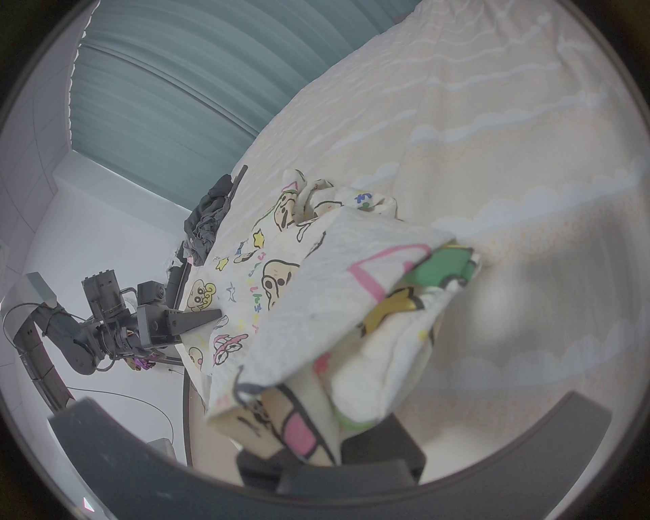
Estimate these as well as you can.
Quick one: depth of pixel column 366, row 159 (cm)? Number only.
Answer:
15.5
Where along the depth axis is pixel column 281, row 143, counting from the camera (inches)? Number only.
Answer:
17.1
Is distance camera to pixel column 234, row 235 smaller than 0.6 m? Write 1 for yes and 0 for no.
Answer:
1
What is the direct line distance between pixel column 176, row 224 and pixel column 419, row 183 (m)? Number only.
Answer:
2.824
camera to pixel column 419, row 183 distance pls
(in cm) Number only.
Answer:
10.5
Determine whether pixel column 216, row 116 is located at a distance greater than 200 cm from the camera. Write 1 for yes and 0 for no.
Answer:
0
